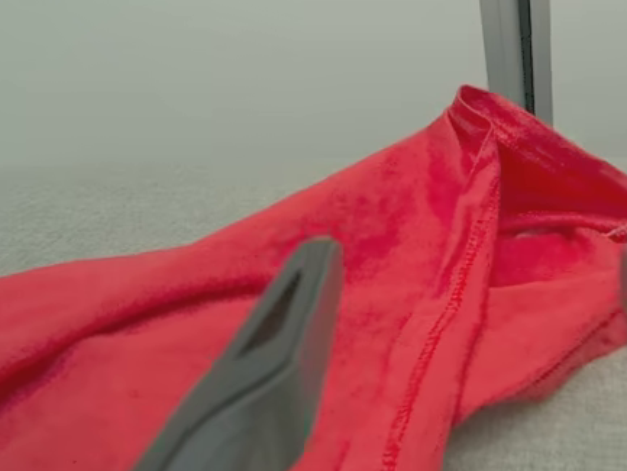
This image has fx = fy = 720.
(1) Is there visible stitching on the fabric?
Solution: Yes, a line of stitching runs along the fabric.
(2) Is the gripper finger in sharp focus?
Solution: No, the gripper finger in the foreground looks blurry.
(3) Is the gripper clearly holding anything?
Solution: No, nothing is clearly held in the gripper.
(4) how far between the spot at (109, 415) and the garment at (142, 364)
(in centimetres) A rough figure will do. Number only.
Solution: 2
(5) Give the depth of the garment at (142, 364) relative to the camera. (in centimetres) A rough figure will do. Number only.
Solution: 24
